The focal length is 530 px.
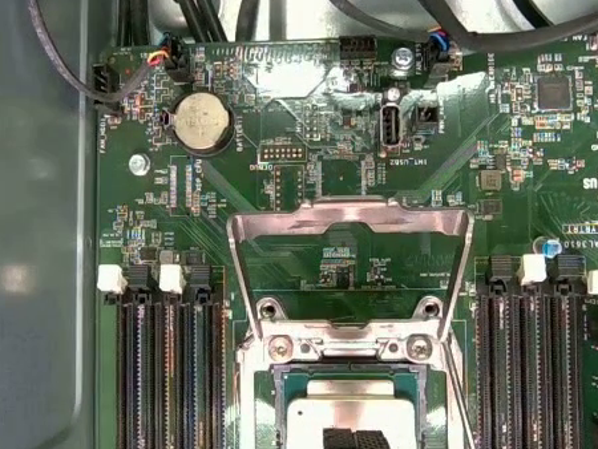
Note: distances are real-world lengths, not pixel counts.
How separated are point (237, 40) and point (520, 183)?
117 mm

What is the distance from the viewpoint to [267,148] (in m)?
0.187

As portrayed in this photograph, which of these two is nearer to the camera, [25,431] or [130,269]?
[25,431]

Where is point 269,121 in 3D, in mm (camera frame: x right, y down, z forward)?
(-10, -36, 188)

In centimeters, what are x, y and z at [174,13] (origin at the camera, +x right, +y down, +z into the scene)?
(-4.9, -8.3, 20.9)

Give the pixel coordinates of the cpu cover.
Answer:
[350, 218]

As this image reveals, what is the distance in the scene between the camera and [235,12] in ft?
0.684

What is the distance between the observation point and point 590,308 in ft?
0.531

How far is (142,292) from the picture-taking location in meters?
0.172

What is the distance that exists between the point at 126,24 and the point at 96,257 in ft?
0.303

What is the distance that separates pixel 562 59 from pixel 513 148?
3.6 centimetres

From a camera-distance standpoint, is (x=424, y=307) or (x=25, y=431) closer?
(x=25, y=431)

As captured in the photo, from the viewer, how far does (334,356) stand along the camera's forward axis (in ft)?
0.577

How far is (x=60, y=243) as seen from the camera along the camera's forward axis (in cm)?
17.3

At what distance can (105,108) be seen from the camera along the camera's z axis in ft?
0.613

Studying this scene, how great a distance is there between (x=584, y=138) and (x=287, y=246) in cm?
10.8

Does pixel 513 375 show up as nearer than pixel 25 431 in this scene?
No

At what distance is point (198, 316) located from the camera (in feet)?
0.598
